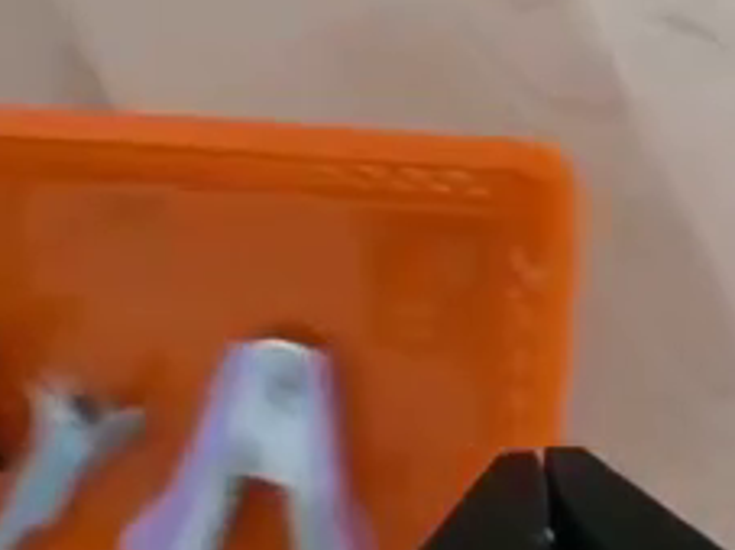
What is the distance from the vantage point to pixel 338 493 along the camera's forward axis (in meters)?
0.211

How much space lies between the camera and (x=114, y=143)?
16.7 centimetres

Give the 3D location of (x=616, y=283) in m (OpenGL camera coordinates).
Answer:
(0.050, -0.002, -0.206)

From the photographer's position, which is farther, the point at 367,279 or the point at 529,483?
the point at 367,279

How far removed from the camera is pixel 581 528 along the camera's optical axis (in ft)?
0.269

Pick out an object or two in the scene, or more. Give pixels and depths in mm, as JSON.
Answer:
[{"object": "orange basket", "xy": [464, 237], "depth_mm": 208}]

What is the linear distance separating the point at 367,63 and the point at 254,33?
2.4cm

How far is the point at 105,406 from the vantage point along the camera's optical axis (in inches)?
8.89

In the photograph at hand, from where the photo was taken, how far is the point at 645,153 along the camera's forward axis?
201 mm

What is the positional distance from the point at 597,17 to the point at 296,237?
0.074 metres

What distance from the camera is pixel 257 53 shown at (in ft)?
0.709

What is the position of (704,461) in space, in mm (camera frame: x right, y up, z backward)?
(68, -38, -206)

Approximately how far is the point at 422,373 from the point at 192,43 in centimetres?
8.2

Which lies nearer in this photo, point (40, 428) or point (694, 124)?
point (694, 124)

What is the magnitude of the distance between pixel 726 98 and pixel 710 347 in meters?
0.049

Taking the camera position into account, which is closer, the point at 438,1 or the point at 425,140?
the point at 425,140

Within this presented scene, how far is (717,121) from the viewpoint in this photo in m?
0.198

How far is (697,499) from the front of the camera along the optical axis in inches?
8.17
